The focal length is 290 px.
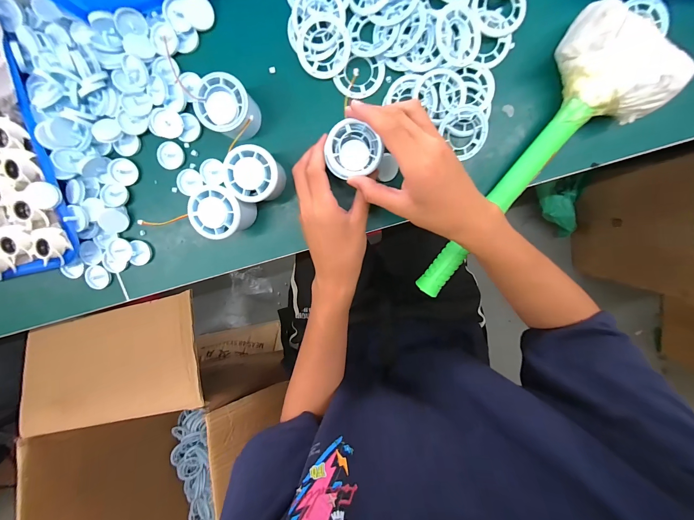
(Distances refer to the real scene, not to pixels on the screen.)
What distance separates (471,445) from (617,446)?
0.356ft

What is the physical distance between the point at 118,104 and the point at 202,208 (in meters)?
0.169

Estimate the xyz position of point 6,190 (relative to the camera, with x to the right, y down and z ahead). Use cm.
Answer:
(-39.3, -8.0, 33.7)

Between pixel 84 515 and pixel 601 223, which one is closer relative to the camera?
pixel 84 515

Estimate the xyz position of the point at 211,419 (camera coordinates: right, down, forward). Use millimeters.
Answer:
(-199, 233, 427)

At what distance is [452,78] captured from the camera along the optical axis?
0.320 metres

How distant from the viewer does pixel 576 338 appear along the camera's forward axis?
31.2 cm

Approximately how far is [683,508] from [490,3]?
450 mm

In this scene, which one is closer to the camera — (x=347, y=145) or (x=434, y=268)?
(x=347, y=145)

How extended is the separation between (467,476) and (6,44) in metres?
0.641

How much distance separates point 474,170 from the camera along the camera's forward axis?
1.159ft

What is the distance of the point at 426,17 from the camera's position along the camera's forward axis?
0.301m

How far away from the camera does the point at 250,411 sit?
478 millimetres

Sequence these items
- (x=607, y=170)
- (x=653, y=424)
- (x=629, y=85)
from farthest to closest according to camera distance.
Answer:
(x=607, y=170) → (x=629, y=85) → (x=653, y=424)

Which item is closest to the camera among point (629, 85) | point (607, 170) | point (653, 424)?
point (653, 424)

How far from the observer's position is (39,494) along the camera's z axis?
18.68 inches

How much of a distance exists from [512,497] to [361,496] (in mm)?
121

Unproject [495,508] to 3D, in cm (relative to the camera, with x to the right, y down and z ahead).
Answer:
(11.1, 18.6, 21.9)

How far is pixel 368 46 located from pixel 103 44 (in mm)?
290

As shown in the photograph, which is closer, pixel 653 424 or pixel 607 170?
pixel 653 424

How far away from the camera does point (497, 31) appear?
31.5 cm

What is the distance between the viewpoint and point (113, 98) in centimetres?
33.6

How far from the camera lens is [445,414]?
0.319 meters
